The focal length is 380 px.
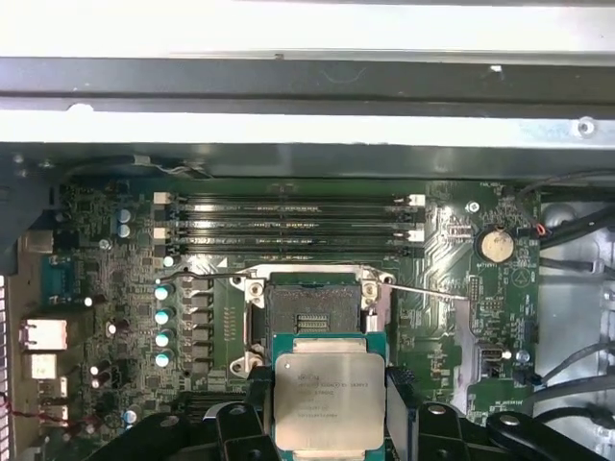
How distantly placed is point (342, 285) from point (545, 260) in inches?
5.49

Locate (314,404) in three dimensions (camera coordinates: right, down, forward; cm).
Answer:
(0.3, 6.4, 14.2)

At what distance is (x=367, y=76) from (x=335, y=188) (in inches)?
5.97

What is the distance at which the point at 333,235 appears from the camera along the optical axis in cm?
23.7

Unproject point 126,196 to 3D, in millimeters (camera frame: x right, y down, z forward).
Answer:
(-113, -24, 237)

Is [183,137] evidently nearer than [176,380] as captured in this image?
Yes

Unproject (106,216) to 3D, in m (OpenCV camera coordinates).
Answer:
(-0.126, -0.012, 0.237)

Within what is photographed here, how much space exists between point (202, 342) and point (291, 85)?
19.5cm

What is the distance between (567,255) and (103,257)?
30.8cm

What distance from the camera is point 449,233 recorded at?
0.240 metres

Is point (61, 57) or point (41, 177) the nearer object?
point (61, 57)

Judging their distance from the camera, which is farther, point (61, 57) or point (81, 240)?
point (81, 240)

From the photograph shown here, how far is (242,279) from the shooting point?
238 millimetres

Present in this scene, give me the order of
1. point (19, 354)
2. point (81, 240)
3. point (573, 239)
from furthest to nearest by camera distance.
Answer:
point (573, 239), point (81, 240), point (19, 354)

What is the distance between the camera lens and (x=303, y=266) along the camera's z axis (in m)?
0.238

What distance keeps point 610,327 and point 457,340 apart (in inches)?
4.44

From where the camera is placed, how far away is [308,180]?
237 mm

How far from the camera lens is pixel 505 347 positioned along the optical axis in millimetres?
243

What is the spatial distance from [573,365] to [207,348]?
0.807 ft

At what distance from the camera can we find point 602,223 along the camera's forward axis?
0.245 metres

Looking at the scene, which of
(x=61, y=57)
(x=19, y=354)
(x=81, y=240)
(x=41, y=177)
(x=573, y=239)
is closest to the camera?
(x=61, y=57)

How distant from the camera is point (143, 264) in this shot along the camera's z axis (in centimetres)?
23.8

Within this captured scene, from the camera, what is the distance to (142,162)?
0.192 metres
